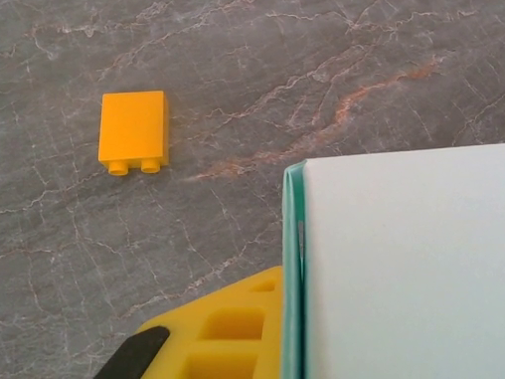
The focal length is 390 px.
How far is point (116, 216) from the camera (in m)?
0.20
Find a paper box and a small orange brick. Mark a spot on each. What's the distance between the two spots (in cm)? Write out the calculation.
Paper box: at (294, 280), depth ≈ 5.6 cm
Small orange brick: at (133, 132), depth ≈ 20.2 cm
Difference in the image plane ≈ 9.0 cm
Depth difference = 20.2 − 5.6 = 14.6 cm
Total distance = √(difference in the image plane² + depth difference²) = √(9.0² + 14.6²) = 17.2 cm
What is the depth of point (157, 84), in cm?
23.1
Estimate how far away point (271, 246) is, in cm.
20.4
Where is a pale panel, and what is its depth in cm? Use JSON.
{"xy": [458, 260], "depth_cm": 5.2}
